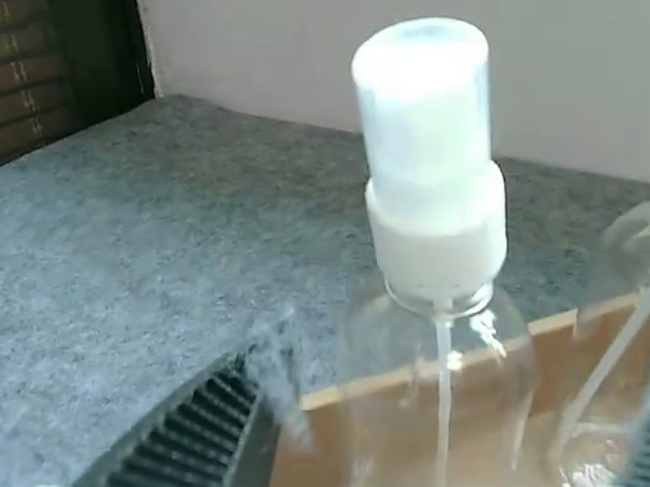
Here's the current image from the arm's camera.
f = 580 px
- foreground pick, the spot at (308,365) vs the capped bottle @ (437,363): capped bottle @ (437,363)
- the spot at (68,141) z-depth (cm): 44
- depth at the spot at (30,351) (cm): 25
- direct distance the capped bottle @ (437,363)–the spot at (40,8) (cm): 46
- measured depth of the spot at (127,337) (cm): 25
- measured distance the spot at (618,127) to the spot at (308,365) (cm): 23
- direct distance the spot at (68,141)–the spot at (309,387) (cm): 31
